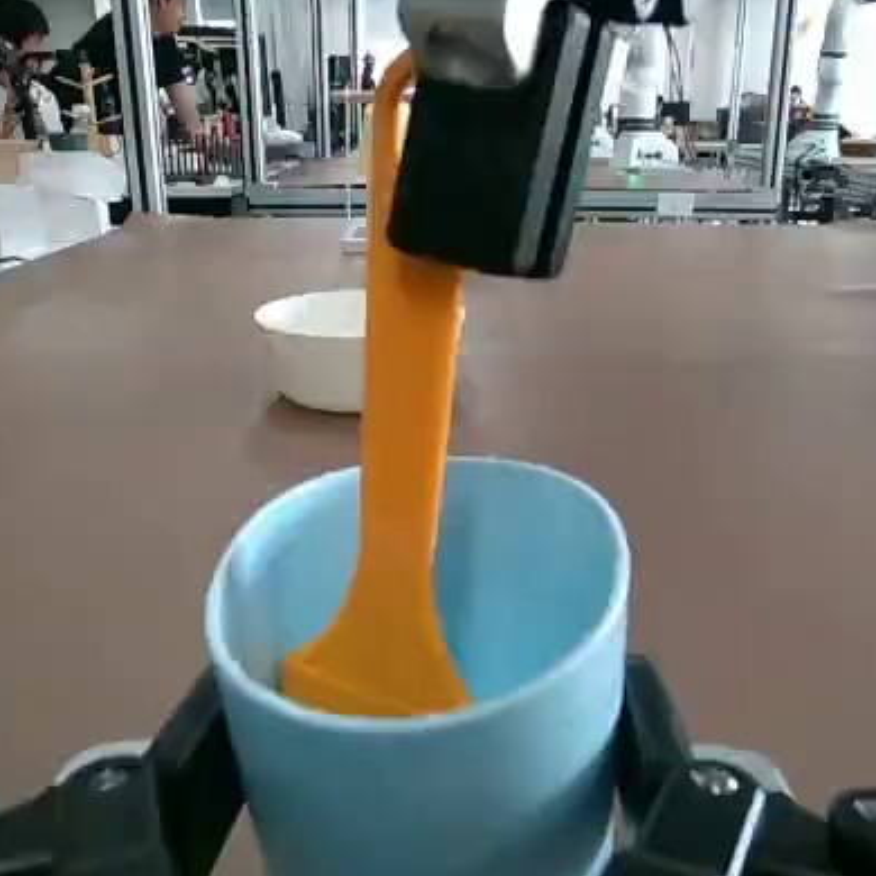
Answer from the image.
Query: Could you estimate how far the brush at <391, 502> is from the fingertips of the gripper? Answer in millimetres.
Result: approx. 46 millimetres
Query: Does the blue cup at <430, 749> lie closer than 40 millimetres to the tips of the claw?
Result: no
